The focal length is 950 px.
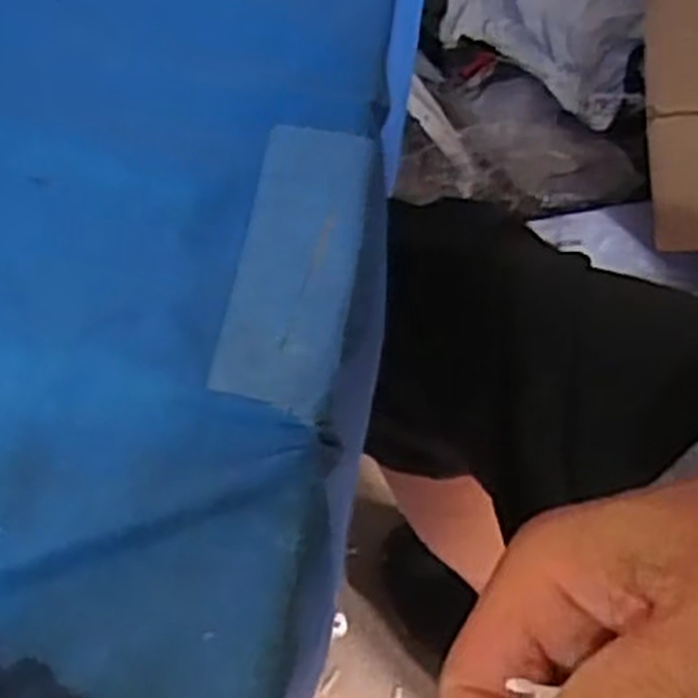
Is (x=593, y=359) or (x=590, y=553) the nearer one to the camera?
(x=590, y=553)

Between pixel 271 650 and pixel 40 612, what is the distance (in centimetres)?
7.0

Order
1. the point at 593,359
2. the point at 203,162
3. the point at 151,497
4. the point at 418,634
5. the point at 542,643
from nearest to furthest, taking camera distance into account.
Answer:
the point at 542,643
the point at 151,497
the point at 203,162
the point at 593,359
the point at 418,634

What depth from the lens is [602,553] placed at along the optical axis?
257 millimetres

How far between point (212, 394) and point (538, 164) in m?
0.74

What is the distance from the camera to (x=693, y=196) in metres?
0.84

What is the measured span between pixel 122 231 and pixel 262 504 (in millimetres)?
111

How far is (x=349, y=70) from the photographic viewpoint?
37.1 centimetres

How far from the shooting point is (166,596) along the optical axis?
0.30 m

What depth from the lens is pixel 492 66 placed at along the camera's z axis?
96.3 centimetres

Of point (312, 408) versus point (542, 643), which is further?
point (312, 408)

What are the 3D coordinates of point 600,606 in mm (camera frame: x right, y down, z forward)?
(62, 63, 255)

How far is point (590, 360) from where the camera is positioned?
52.2 cm

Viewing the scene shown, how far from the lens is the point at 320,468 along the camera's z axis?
1.038ft

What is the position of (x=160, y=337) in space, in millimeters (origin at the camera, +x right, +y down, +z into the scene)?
(-65, -4, 323)

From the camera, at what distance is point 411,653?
2.965 ft

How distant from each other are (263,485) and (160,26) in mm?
193

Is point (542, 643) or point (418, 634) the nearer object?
point (542, 643)

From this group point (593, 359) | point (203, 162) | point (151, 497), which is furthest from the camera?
point (593, 359)

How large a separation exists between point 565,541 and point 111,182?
0.662 feet

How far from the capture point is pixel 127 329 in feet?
1.07

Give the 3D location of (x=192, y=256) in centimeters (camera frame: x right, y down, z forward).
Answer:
(-5.6, -3.3, 33.6)

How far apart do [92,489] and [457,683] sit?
0.13 metres
